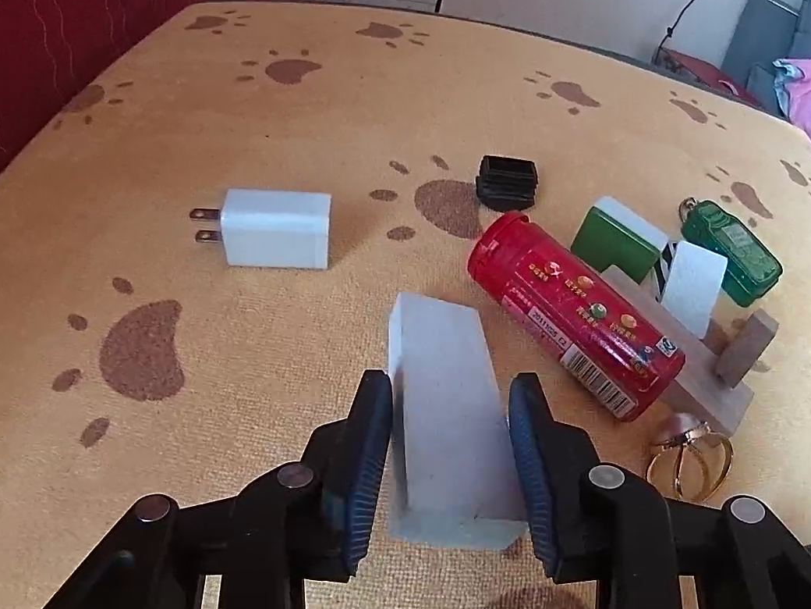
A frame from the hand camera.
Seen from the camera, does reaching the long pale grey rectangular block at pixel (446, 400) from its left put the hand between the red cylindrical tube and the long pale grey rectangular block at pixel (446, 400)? No.
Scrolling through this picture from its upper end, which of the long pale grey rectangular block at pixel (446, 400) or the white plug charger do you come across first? The white plug charger.
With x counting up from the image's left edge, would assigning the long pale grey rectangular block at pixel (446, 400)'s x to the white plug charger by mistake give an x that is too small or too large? Too large.
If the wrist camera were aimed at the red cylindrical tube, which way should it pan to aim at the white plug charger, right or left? Left.
